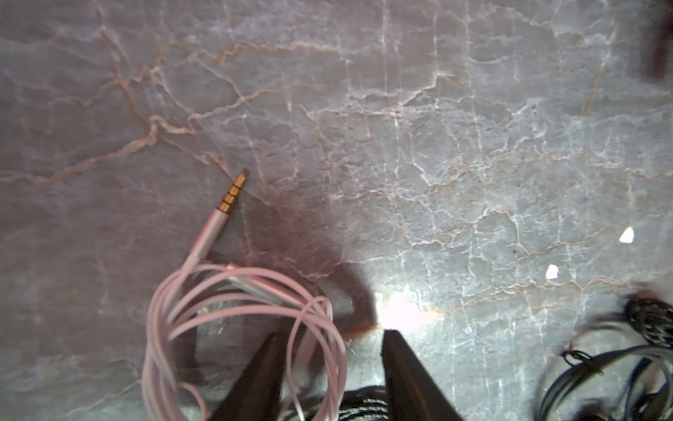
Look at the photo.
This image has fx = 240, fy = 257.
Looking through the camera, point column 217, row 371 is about 9.6 cm away.
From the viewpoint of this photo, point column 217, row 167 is 8.6 cm away.
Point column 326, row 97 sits 9.0 cm from the camera.
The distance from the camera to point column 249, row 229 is 9.1 cm.
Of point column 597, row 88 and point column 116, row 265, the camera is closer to point column 116, row 265.
